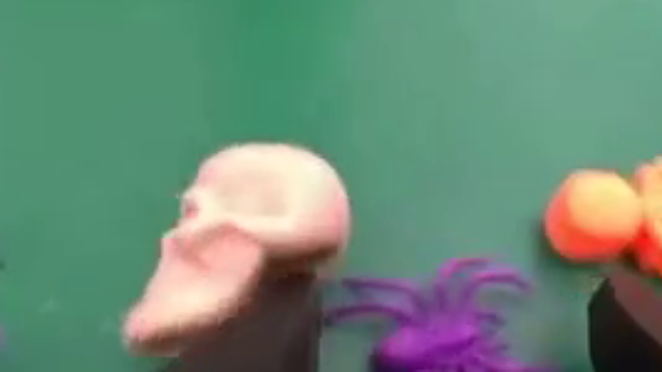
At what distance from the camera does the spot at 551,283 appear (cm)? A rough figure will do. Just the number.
12
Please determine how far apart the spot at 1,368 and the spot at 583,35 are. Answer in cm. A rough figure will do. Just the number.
11
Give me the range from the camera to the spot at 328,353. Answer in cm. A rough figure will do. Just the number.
11
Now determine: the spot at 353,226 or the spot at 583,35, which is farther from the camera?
spot at 583,35
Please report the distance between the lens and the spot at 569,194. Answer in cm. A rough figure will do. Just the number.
12
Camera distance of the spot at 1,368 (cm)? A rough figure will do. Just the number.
11
